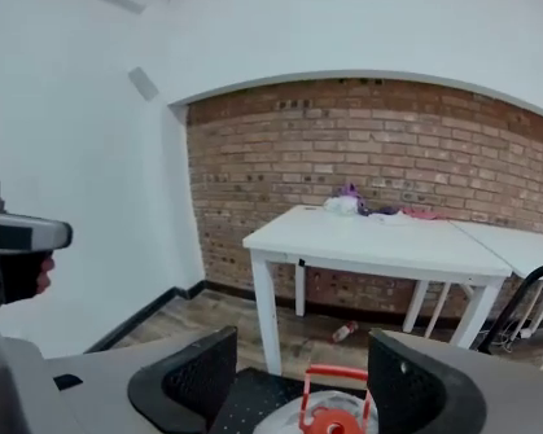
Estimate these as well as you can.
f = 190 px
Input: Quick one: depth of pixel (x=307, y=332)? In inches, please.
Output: 42.6
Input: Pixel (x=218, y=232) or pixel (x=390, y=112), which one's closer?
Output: pixel (x=390, y=112)
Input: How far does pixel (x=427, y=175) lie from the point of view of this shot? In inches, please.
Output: 31.6
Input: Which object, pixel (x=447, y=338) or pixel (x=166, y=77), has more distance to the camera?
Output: pixel (x=166, y=77)
